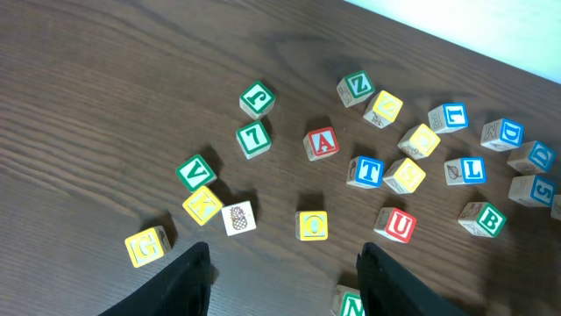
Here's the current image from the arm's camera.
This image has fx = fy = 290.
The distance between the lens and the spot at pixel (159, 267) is 304 mm.
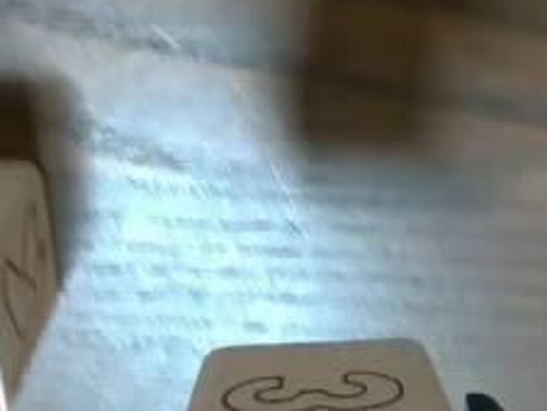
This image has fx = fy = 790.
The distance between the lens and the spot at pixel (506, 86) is 124 mm.
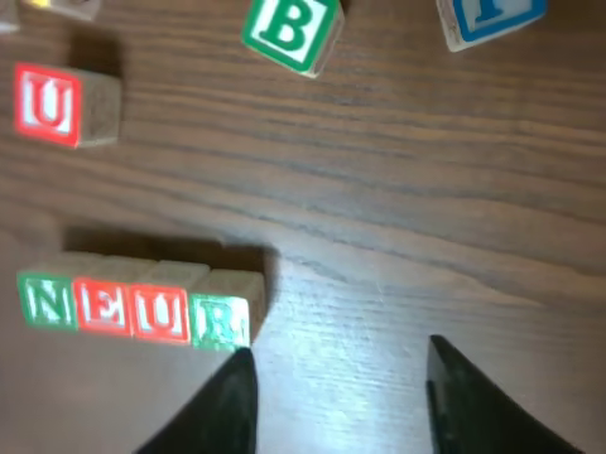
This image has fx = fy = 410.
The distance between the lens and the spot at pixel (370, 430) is 241 mm.
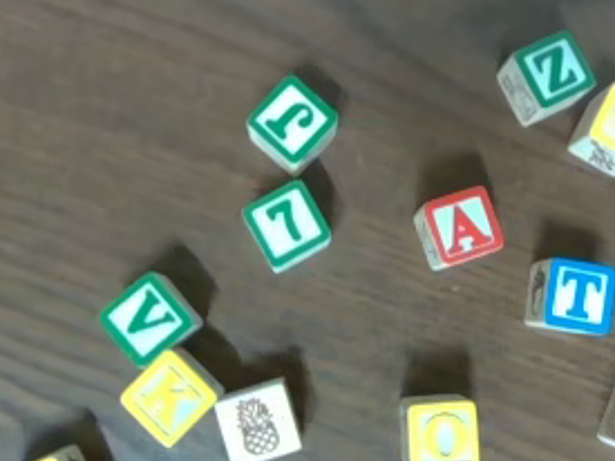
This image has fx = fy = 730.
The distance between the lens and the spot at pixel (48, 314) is 342 mm.
